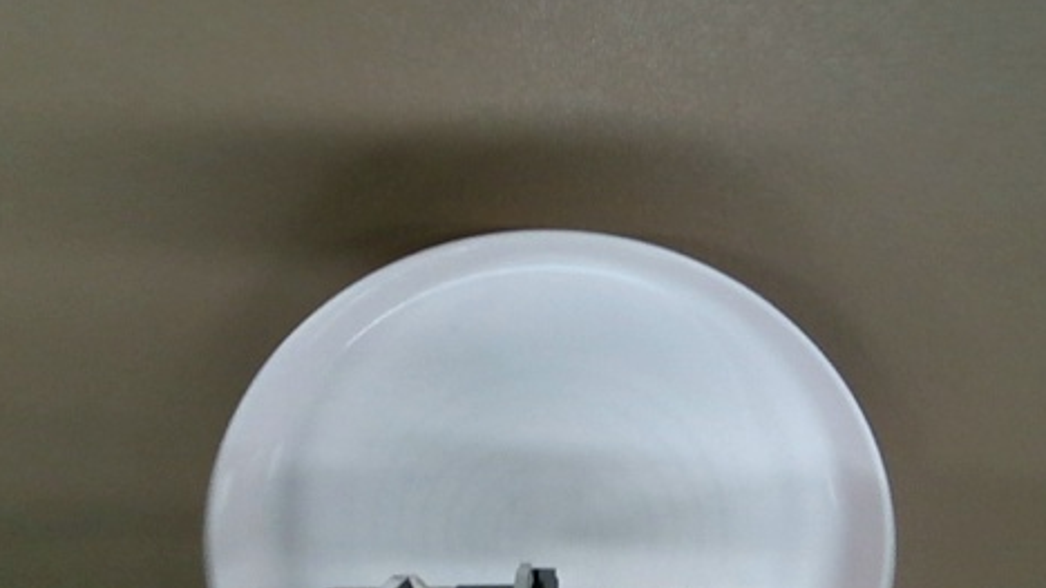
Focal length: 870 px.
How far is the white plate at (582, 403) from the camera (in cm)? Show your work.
Real size: about 17.1 cm
Edge pixels: (230, 433), (887, 488)
Size in pixels = sqrt((887 - 230)^2 + (488 - 433)^2) = 659 px
Distance from the camera = focal length * real size / size in pixels = 870 * 17.1 / 659 = 22.6 cm
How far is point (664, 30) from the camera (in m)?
0.210
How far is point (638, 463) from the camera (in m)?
0.235
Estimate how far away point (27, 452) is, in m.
0.239
